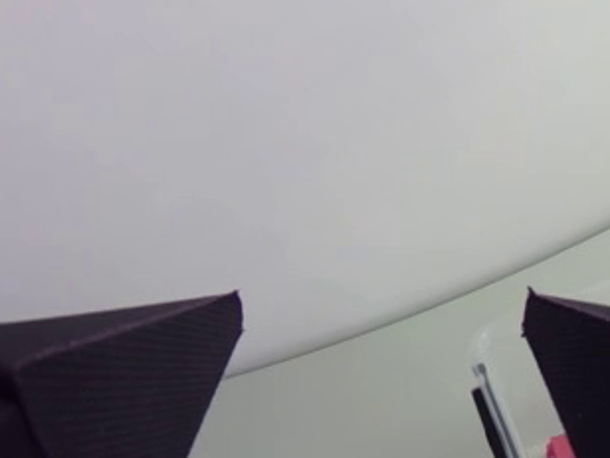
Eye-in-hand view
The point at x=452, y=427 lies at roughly 0.462 m from the camera.
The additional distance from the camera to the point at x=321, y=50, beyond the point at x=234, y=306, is 0.385 m.
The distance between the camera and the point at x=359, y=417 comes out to 0.527 m.
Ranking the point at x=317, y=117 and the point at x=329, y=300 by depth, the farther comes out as the point at x=329, y=300.
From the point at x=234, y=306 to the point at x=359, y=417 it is 0.477 m.
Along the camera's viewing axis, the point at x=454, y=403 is 0.489 m out.
